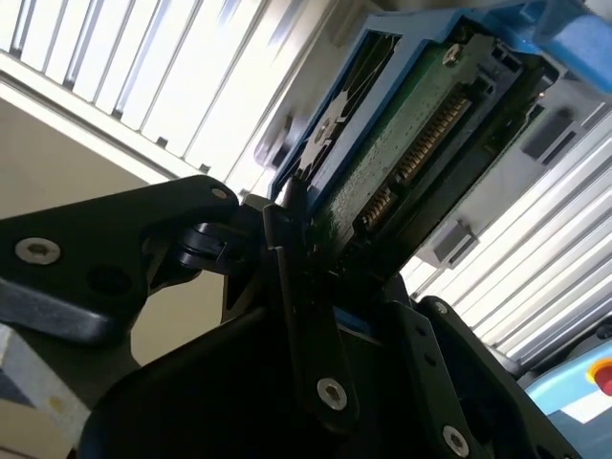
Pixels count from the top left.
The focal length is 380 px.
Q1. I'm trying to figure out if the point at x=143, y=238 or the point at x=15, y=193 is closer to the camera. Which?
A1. point at x=143, y=238

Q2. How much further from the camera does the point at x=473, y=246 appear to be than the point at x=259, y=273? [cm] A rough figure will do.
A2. 23

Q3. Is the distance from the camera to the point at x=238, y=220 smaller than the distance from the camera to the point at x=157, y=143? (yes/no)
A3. Yes

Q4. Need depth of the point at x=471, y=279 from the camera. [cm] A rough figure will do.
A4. 37

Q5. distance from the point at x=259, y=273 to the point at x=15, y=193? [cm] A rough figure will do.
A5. 36

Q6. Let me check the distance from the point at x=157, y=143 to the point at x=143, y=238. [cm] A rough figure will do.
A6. 27

